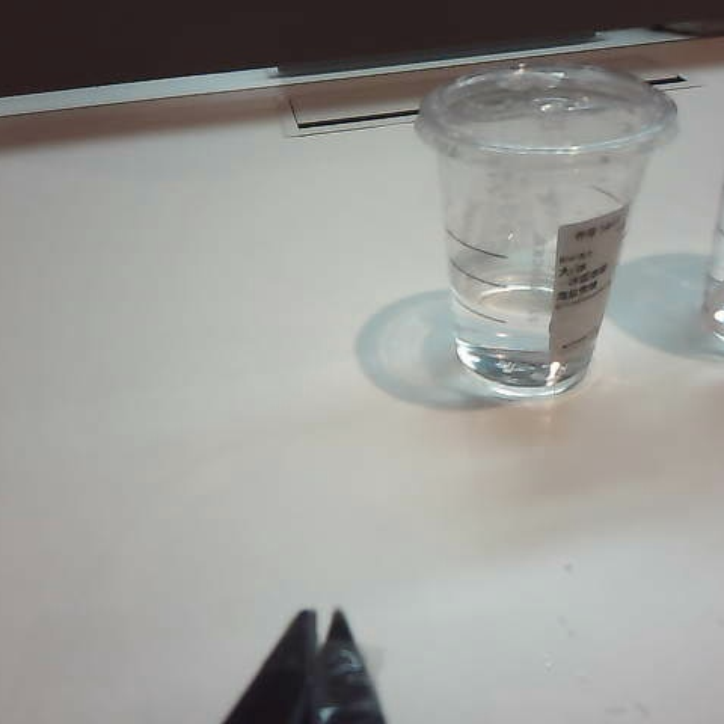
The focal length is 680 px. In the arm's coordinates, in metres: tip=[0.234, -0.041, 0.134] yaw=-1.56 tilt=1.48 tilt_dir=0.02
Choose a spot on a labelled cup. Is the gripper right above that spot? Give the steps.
Labelled cup: pixel (542, 227)
Going straight down, the gripper lands: below the image
Gap right in the image ≈ 0.063 m
Gap up in the image ≈ 0.179 m
Image right, in the arm's axes = (cos(yaw), sin(yaw)) = (cos(-1.56), sin(-1.56)) = (0.011, -1.000)
Image up, in the arm's axes = (-sin(yaw), cos(yaw)) = (1.000, 0.011)
Move = gap right · image right + gap up · image up = 0.063 · (0.011, -1.000) + 0.179 · (1.000, 0.011) = (0.180, -0.061) m
New position = tip + move = (0.234, -0.041) + (0.180, -0.061) = (0.414, -0.102) m
Distance to move = √(0.180² + (-0.061)²) = 0.190 m
Lined up (within 0.02 m)? 0.190 ≥ 0.02, so no
